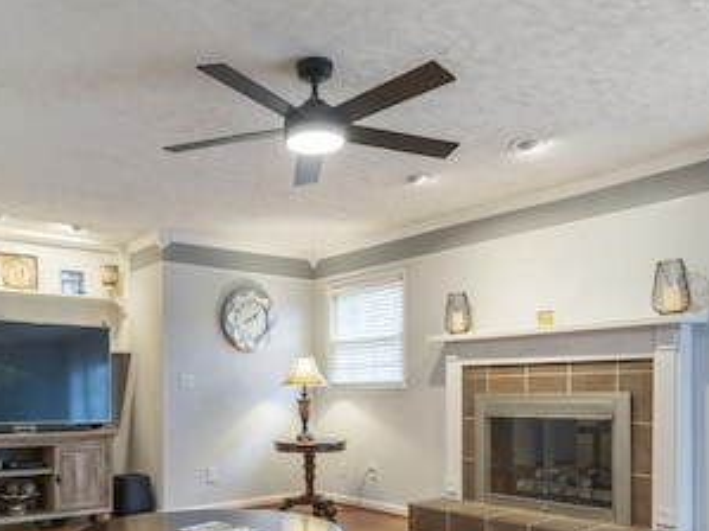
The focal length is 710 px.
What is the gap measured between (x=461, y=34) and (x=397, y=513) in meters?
3.91

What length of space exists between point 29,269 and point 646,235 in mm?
4490

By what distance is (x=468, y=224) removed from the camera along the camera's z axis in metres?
5.33

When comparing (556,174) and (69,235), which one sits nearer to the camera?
(556,174)

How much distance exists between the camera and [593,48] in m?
2.93

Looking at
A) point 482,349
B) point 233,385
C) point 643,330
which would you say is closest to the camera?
point 643,330

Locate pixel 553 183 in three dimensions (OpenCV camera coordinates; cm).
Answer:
(124, -49, 472)

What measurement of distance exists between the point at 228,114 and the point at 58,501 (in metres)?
3.28

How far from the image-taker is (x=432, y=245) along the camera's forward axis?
18.3 feet

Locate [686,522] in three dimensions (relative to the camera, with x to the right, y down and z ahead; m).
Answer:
(1.77, 1.40, 3.86)

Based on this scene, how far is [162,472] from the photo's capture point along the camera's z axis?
533 centimetres

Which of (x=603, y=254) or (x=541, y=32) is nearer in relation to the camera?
(x=541, y=32)

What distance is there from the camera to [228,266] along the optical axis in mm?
5975

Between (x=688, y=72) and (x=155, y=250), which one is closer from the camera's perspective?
(x=688, y=72)

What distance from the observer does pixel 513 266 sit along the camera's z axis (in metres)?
4.97

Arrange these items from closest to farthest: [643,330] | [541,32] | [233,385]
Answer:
[541,32]
[643,330]
[233,385]

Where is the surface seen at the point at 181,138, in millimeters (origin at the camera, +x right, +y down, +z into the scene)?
(-900, -640, 3671)

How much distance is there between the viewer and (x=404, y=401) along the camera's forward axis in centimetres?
561

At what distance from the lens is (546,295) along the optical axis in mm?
4746

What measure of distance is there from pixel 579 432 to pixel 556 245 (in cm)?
120

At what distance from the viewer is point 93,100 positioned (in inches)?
124

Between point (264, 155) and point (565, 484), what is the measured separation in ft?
8.92

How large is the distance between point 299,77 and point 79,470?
142 inches
